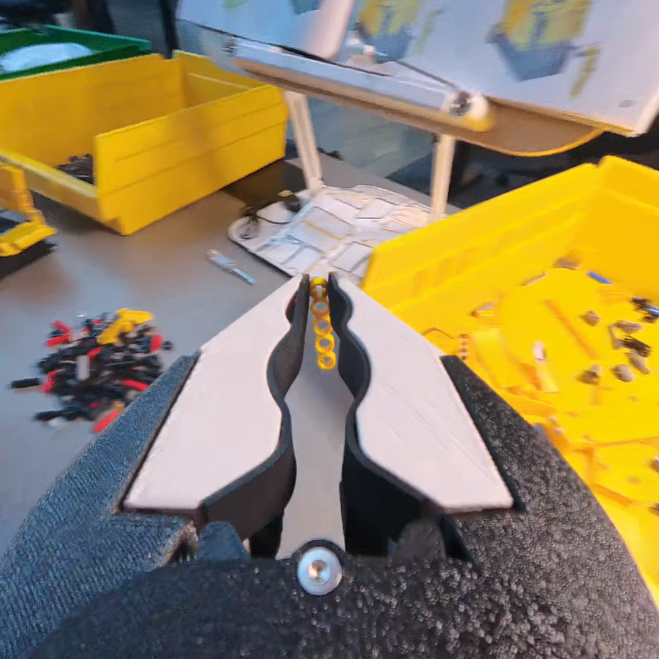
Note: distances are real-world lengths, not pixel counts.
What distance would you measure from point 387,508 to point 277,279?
12.00 inches

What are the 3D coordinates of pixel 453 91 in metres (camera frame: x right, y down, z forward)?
(0.069, -0.133, 0.216)

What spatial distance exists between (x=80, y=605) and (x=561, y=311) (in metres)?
0.367

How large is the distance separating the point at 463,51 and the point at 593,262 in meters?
0.260

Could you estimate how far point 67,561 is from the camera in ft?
0.185

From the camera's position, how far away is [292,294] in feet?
0.392

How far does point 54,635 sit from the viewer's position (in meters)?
0.046

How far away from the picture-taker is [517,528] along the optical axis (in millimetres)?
62

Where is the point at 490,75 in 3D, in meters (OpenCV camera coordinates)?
(0.088, -0.139, 0.212)

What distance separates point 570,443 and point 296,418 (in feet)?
0.550

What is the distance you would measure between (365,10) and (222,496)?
0.296m

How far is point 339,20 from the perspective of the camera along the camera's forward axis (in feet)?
0.830

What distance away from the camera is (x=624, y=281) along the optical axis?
0.367 metres

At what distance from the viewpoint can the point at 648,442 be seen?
0.251m

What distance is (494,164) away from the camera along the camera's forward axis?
2318mm

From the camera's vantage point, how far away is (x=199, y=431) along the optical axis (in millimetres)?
76

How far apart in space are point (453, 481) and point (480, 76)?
23.0 centimetres

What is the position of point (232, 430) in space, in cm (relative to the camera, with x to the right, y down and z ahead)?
(-1.9, 1.9, 7.6)
